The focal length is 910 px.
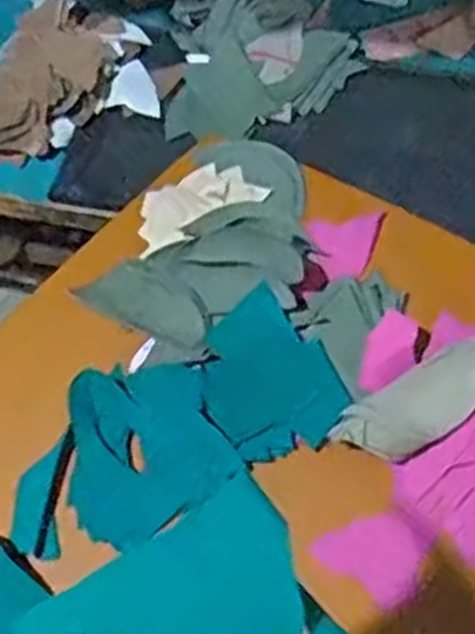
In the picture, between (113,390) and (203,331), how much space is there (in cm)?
7.9

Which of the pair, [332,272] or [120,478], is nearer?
[120,478]

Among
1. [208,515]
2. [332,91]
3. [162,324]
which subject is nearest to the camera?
[208,515]

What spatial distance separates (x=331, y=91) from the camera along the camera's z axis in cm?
98.2

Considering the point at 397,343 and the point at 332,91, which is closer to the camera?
the point at 397,343

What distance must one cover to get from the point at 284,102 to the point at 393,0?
8.53 inches

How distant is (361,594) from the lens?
22.84 inches

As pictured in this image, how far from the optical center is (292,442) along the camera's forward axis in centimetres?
63.4

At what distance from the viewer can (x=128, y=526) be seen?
61.9 cm

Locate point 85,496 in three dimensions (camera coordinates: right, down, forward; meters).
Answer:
(-0.102, 0.120, 0.626)

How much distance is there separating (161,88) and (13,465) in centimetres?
41.9

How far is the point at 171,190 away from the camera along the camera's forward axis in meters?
0.770

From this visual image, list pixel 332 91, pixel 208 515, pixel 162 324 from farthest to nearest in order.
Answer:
pixel 332 91 → pixel 162 324 → pixel 208 515

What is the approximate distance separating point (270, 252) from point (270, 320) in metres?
0.051

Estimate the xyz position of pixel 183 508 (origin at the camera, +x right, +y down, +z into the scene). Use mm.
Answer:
(-36, 128, 623)

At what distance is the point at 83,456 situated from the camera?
635 mm

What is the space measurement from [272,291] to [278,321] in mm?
23

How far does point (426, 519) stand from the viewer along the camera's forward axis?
594 mm

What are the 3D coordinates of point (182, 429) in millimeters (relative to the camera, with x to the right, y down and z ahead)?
(-38, 78, 646)

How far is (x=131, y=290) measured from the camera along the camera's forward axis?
0.690 m

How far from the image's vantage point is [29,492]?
623mm

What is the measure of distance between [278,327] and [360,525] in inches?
6.09

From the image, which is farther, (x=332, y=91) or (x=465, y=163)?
(x=332, y=91)
